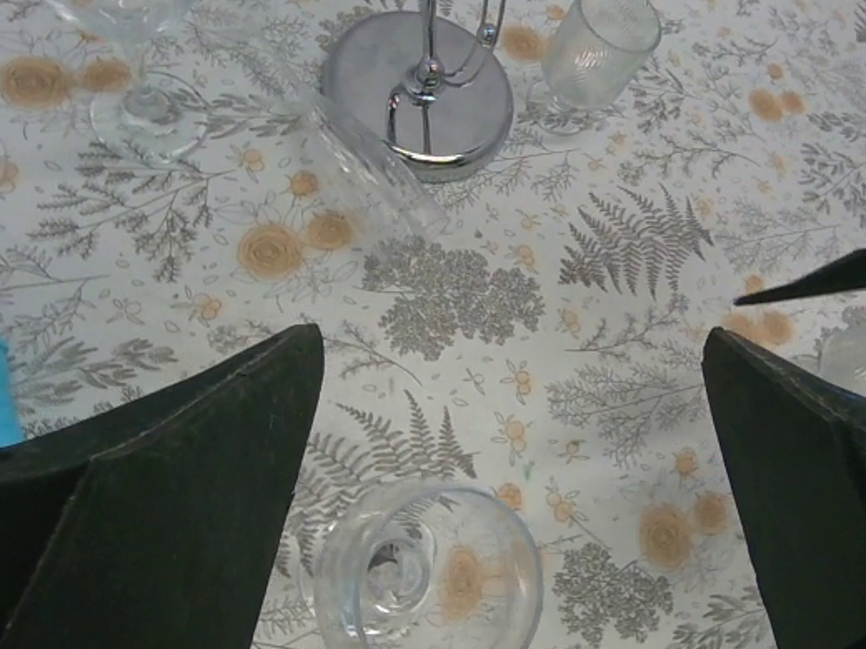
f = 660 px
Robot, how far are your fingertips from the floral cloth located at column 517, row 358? 31.0 cm, roughly.
